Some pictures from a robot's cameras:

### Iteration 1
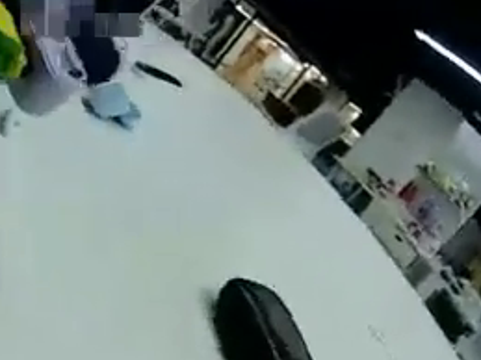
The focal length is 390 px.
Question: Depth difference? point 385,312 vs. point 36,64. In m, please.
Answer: 0.415 m.

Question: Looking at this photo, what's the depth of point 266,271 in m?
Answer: 0.354 m.

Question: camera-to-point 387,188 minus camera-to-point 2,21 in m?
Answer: 3.648 m.


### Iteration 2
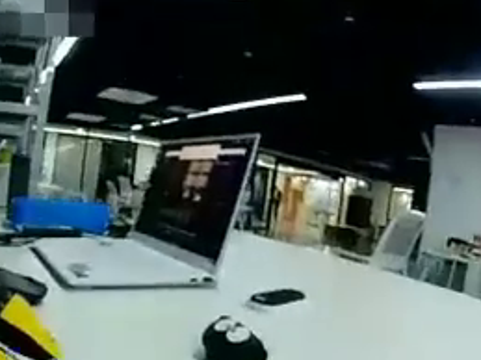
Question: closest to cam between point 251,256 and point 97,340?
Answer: Point 97,340.

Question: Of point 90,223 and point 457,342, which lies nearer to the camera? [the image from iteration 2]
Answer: Point 457,342.

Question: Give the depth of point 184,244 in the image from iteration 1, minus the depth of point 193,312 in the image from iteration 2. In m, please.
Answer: -0.182 m.

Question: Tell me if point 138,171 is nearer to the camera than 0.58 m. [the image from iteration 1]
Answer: Yes.

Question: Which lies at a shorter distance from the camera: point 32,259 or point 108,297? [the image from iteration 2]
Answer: Point 108,297.

